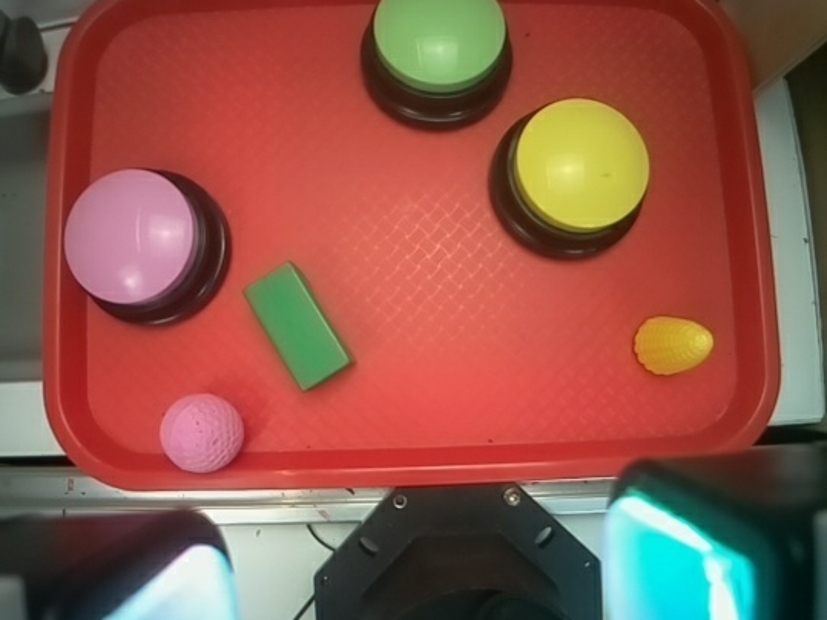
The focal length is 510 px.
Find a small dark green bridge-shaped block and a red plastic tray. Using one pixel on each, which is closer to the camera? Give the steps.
Small dark green bridge-shaped block: at (298, 324), depth ≈ 24.7 cm
Red plastic tray: at (418, 432), depth ≈ 27.6 cm
Depths: 24.7 < 27.6
Answer: small dark green bridge-shaped block
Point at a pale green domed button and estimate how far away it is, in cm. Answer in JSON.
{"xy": [439, 39], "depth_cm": 24.9}
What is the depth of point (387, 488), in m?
0.27
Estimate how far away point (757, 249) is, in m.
0.27
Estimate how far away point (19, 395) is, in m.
0.27
